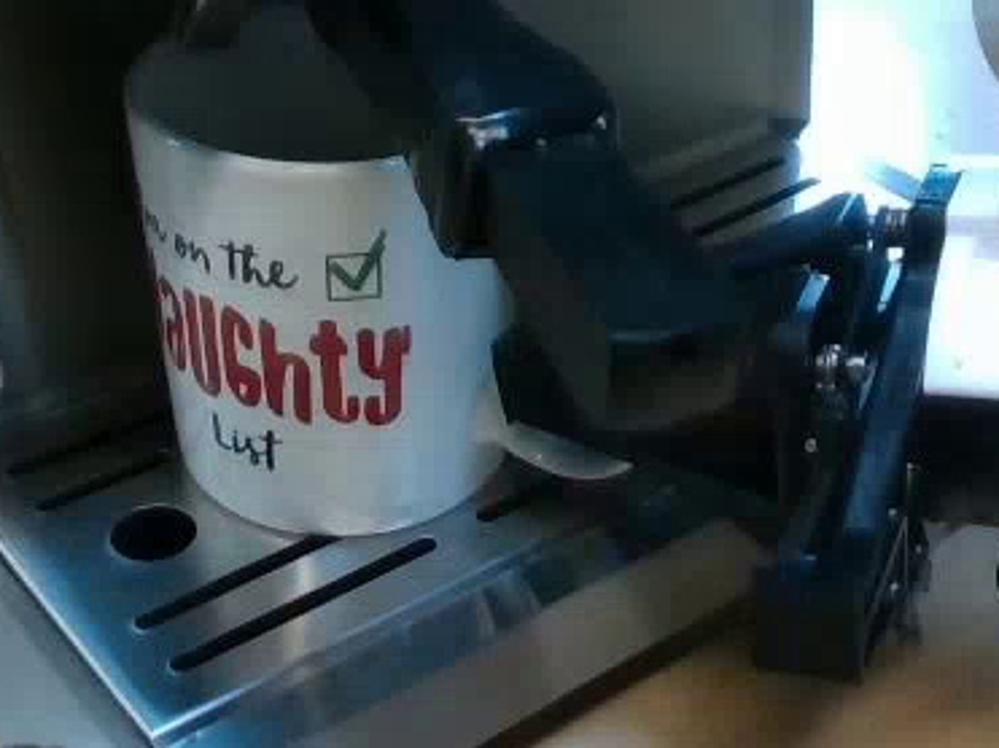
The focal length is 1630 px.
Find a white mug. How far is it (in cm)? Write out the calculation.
Location: (327, 343)
Edges: (143, 62), (437, 516)
Span in pixels = sqrt((437 - 143)^2 + (516 - 62)^2) = 541 px
Actual span ≈ 11.4 cm
Distance from the camera = focal length * actual span / span in pixels = 1630 * 11.4 / 541 = 34.3 cm
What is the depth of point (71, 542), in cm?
36.0
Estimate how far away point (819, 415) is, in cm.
29.9
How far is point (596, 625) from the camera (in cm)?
36.9
